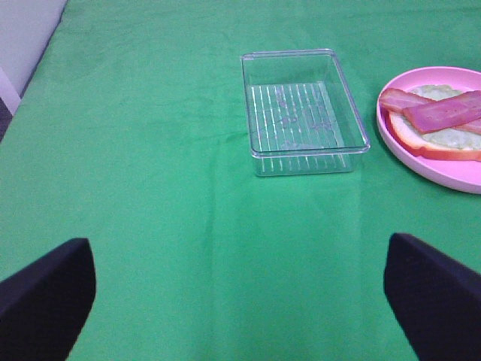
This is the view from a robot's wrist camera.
Query: Please report the left/right offset of the plate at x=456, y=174 from the gripper.
Result: Looks like 10.2 inches to the right.
Query: How long is a straight line from the fingertips to the bread slice?
Result: 15.7 inches away.
Query: By how much should the gripper move forward to bring its tips level with the plate?
Result: About 11.8 inches.
